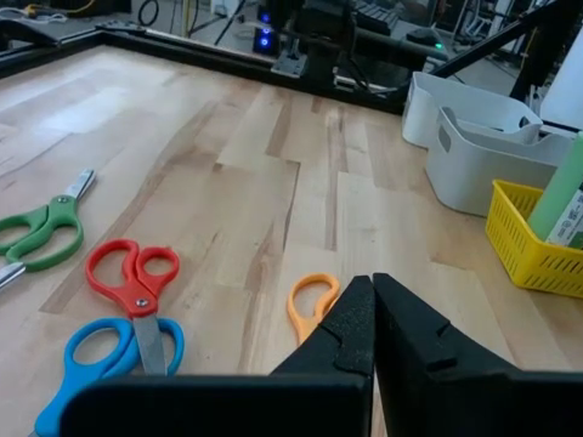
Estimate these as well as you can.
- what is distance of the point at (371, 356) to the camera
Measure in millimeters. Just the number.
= 63
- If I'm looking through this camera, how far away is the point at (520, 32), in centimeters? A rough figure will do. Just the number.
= 61
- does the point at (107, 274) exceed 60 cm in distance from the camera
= No
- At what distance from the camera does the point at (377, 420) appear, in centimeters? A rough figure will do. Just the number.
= 20
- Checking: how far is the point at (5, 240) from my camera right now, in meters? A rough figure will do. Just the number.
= 0.28
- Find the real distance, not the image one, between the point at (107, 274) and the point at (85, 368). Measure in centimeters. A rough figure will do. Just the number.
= 8
